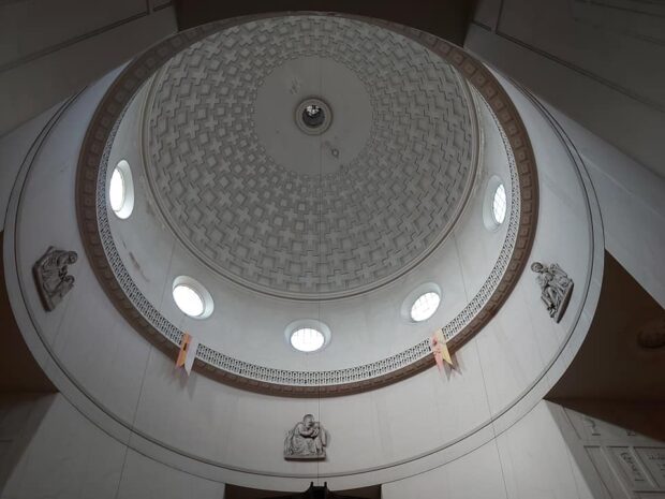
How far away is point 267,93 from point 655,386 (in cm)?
1304

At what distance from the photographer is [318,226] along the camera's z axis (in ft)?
55.9

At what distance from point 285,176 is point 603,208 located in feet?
38.2

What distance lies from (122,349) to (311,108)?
9617mm

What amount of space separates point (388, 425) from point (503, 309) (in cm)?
394

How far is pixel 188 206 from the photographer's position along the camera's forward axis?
15.1m

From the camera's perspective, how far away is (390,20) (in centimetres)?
601

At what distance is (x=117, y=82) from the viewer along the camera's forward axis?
816cm

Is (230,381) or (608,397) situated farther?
(230,381)

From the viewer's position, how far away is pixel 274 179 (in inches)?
659

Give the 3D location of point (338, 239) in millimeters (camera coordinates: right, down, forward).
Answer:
(208, -341, 16906)

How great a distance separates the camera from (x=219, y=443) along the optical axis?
439 inches

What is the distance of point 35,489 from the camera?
7664mm

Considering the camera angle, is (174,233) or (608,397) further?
(174,233)

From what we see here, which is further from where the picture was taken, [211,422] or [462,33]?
[211,422]

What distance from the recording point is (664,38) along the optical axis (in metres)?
3.48

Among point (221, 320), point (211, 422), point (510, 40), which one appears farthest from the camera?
point (221, 320)

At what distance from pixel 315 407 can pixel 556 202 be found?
7.70 meters

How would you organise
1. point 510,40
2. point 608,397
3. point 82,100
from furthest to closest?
point 608,397, point 82,100, point 510,40

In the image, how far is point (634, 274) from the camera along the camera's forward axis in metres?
6.15

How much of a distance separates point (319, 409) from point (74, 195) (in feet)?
25.0

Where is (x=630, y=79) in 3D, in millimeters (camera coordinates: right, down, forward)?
(2475, -1409, 3982)

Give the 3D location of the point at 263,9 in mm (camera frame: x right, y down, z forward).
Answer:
(-859, -2983, 5945)
